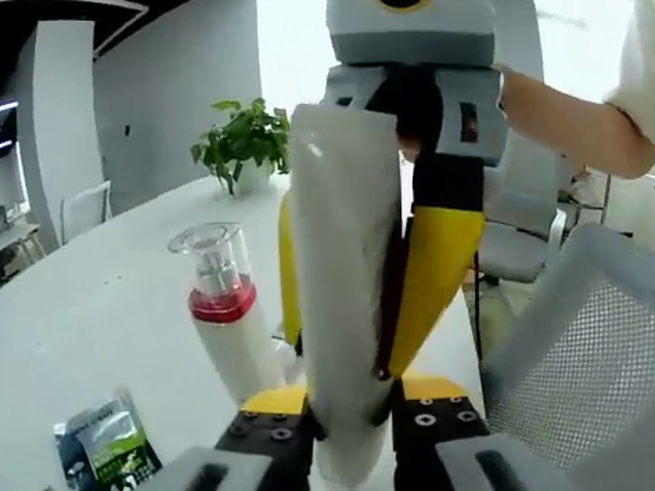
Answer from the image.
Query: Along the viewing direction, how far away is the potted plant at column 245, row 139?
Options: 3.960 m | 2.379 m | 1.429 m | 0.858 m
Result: 0.858 m
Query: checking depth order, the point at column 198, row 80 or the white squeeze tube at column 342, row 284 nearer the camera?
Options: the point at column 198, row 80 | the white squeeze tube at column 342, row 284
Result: the white squeeze tube at column 342, row 284
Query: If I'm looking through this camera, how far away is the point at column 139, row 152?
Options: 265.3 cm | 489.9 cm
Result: 265.3 cm
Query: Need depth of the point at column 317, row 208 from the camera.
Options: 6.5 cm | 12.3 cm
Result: 6.5 cm
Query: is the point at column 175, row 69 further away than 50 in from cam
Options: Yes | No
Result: Yes
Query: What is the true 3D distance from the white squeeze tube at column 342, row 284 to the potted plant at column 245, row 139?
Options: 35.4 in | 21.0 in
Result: 35.4 in
